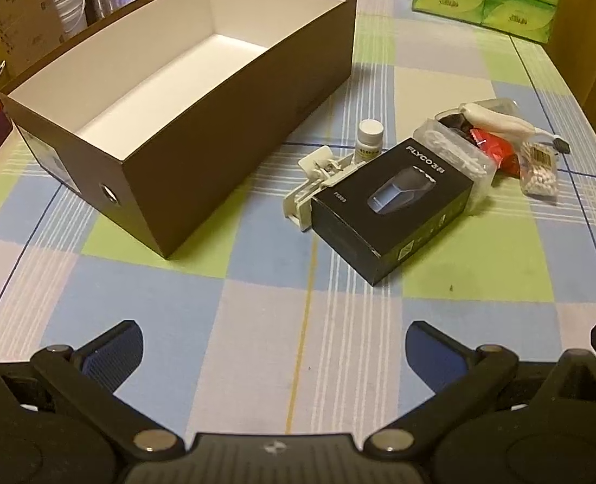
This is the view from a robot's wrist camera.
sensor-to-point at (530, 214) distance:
37.2 cm
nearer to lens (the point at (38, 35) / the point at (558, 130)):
the point at (558, 130)
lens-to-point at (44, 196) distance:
39.1 cm
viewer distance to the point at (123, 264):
34.1 cm
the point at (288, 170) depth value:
40.7 cm
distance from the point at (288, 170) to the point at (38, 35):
124.2 cm
